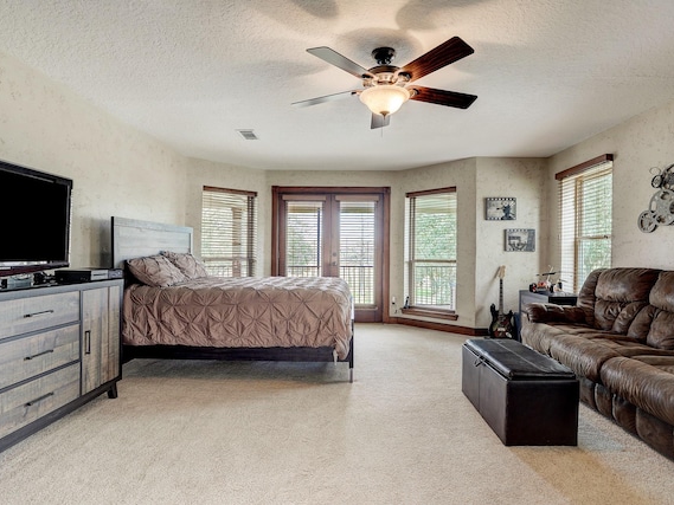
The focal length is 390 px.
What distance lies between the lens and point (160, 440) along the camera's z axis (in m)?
2.37

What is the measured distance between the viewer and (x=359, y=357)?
4.25m

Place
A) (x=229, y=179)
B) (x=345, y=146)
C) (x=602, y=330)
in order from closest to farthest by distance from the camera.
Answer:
(x=602, y=330) < (x=345, y=146) < (x=229, y=179)

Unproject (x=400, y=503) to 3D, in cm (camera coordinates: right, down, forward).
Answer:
(29, 114, 176)

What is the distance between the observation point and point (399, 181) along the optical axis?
6239 millimetres

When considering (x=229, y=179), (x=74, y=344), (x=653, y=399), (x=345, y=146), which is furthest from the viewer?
(x=229, y=179)

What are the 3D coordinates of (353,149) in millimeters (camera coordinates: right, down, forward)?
(220, -1341, 5051)

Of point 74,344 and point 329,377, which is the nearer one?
point 74,344

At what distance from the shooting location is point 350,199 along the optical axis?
20.6ft

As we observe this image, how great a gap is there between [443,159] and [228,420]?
14.6ft

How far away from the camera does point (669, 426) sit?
2.03m

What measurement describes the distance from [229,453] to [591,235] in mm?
4386

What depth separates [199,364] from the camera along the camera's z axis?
13.0 feet

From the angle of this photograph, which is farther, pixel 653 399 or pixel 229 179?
pixel 229 179

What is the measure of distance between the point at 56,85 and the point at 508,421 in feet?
13.5

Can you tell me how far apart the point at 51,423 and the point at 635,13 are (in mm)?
4245

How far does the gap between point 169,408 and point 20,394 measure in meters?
0.91

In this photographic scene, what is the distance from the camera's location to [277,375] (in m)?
3.61

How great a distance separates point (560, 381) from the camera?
2249 millimetres

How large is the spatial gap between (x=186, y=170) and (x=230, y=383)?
3.46 m

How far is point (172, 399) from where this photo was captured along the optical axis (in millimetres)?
3031

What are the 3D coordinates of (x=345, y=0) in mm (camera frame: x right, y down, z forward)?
(46, -1345, 2070)

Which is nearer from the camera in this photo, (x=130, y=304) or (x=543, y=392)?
(x=543, y=392)
